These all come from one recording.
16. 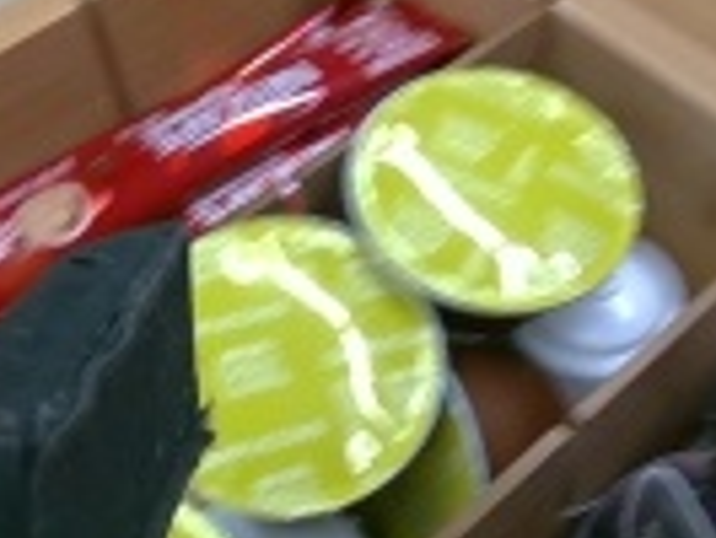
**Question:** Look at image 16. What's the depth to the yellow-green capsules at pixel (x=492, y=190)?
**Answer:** Maybe 21.0cm.

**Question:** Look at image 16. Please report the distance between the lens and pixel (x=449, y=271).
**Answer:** 20.2cm, roughly.

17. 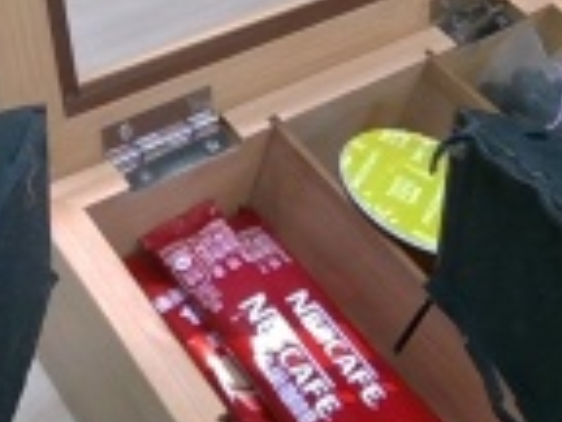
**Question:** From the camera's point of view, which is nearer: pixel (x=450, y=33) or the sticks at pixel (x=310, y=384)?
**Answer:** It's the sticks at pixel (x=310, y=384).

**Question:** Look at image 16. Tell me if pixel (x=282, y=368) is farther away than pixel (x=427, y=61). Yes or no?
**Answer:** no

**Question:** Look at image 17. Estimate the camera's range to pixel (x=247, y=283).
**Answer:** Looks like 24.3cm.

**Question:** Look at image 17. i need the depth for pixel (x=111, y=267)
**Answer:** Roughly 21.4cm from the viewpoint.

